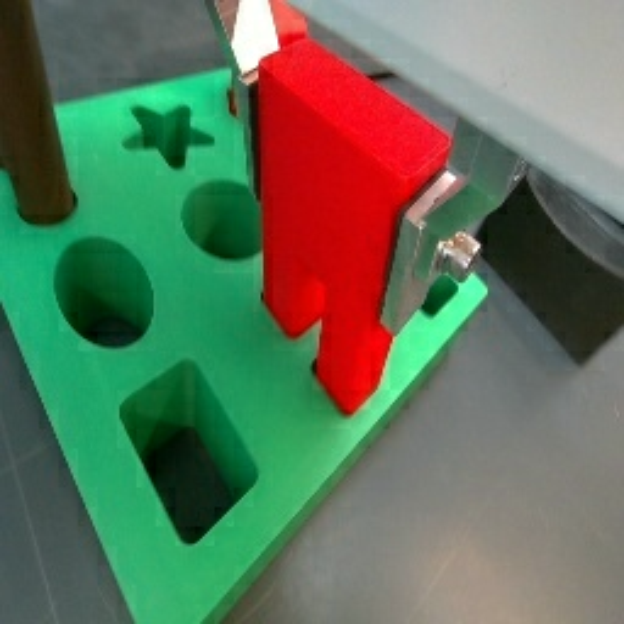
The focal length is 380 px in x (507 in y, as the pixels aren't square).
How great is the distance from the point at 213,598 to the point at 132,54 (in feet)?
1.042

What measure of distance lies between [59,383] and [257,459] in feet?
0.267

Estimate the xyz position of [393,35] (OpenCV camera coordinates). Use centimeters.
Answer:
(1.8, -4.2, 7.6)

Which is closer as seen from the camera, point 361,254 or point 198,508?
point 361,254

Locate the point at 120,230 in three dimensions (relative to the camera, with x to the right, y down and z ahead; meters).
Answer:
(-0.095, -0.033, 0.196)

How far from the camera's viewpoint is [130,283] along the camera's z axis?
205 millimetres

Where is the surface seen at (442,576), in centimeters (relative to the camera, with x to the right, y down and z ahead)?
(7.2, 10.3, 19.9)

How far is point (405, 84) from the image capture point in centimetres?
50.2

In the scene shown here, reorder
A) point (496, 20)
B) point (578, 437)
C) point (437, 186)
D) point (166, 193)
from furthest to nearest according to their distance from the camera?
point (578, 437) > point (166, 193) > point (437, 186) > point (496, 20)

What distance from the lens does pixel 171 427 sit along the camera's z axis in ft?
0.630

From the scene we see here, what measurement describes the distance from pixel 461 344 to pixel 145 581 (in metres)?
0.241

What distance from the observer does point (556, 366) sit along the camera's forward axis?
30.1 centimetres

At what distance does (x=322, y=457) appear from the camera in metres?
0.161

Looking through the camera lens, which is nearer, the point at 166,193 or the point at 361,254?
the point at 361,254

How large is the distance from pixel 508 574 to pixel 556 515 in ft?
0.174

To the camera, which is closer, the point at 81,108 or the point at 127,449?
the point at 127,449

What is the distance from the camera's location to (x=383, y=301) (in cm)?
12.8

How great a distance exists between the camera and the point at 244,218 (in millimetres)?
249

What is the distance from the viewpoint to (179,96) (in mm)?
267

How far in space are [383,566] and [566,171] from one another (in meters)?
0.173

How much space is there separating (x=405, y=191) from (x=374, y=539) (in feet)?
0.491

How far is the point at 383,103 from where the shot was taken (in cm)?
11.7

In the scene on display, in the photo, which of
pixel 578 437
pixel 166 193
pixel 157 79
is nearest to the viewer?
pixel 166 193
